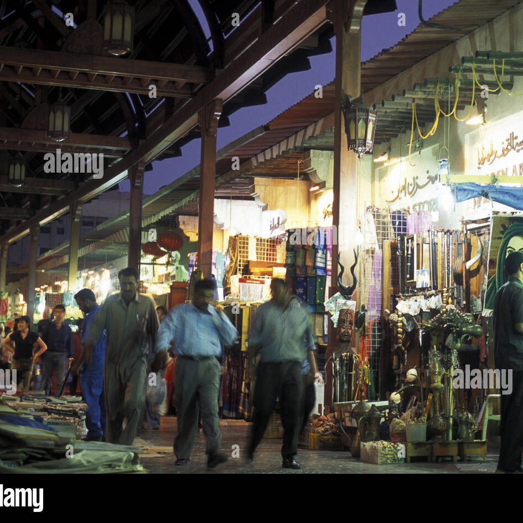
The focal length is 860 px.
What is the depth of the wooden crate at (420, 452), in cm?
875.8
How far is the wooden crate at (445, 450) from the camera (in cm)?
881.2
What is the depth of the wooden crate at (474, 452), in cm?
890.6
